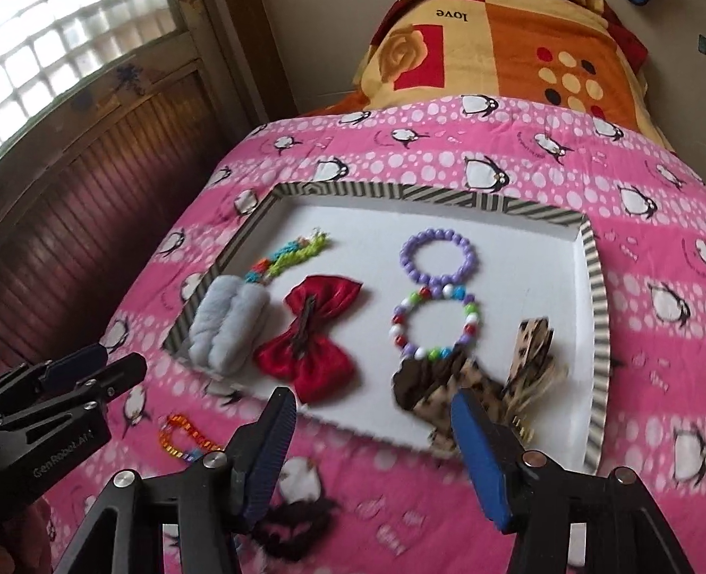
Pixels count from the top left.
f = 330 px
What's the distance from my viewpoint to the red bow at x=313, y=344? Measure in mm.
Answer: 240 millimetres
Give a pixel on a grey fluffy scrunchie, and its distance along the optical axis in mm.
Answer: x=225, y=323, 241 millimetres
For my depth test, please say which of the spot at x=602, y=242 and the dark scrunchie at x=297, y=525 is the farther object.
Answer: the spot at x=602, y=242
Work out how far the spot at x=438, y=316 is from the camera's viewpoint. Measure in mm.
Answer: 247 millimetres
From where this photo was taken, how far away is the spot at x=232, y=365? Measure in mm.
Answer: 233 millimetres
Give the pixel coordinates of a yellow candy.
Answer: I can't spot any yellow candy.
